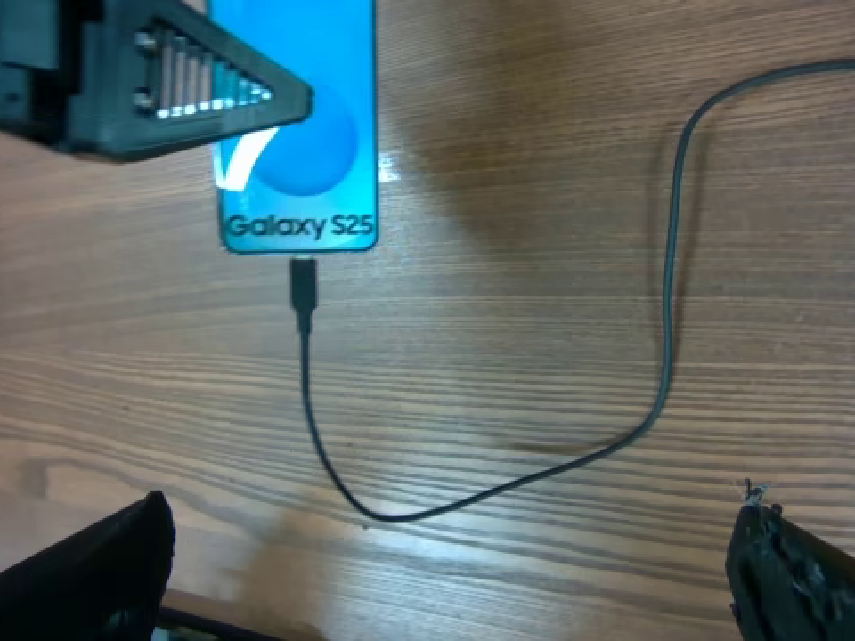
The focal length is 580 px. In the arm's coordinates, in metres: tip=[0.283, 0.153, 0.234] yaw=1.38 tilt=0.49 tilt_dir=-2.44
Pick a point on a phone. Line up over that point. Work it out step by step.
Phone: pixel (298, 170)
Spot straight below the gripper: (624, 329)
Error right in the image ≈ -0.128 m
Error up in the image ≈ 0.078 m
Image right, in the arm's axes = (cos(yaw), sin(yaw)) = (cos(1.38), sin(1.38)) = (0.190, 0.982)
Image up, in the arm's axes = (-sin(yaw), cos(yaw)) = (-0.982, 0.190)
Move = error right * image right + error up * image up = -0.128 * (0.190, 0.982) + 0.078 * (-0.982, 0.190) = (-0.101, -0.111) m
Target = tip + move = (0.283, 0.153) + (-0.101, -0.111) = (0.182, 0.042) m
Distance to move = sqrt((-0.101)^2 + (-0.111)^2) = 0.150 m
Lined up before the move (within 0.02 m)? 0.150 >= 0.02, so no
